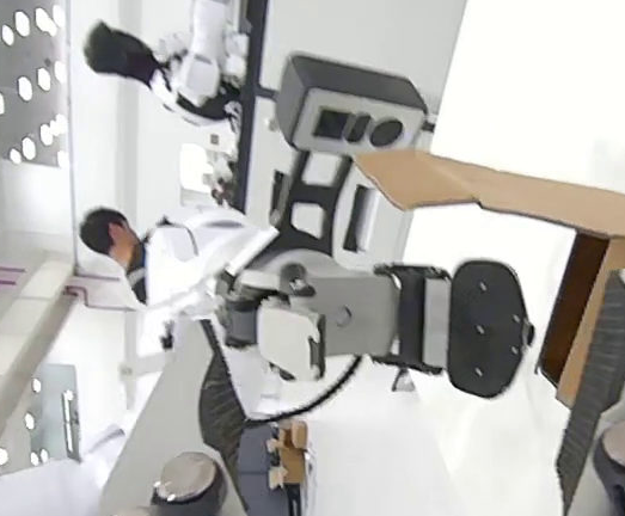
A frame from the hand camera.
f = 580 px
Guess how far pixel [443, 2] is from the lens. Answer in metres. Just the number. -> 0.844
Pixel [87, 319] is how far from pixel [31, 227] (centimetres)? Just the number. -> 131.2
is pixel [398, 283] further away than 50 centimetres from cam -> No.
